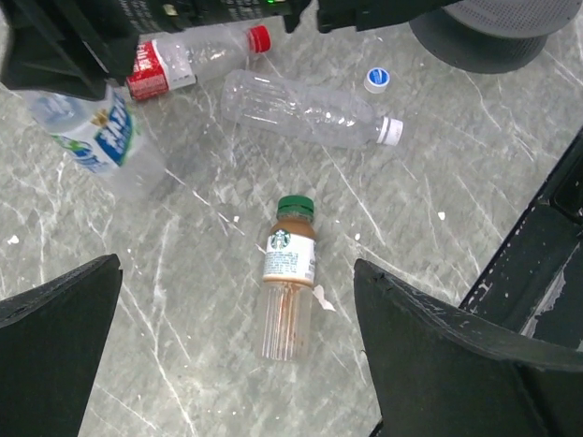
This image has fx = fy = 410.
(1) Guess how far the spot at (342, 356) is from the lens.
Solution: 43.7 centimetres.
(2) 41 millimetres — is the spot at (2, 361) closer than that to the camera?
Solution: No.
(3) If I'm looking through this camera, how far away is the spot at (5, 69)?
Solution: 24.7 centimetres.
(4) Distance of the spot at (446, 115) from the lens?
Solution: 54.6 centimetres.
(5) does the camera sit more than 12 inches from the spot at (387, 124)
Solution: Yes.
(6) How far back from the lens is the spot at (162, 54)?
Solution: 46.9 centimetres.
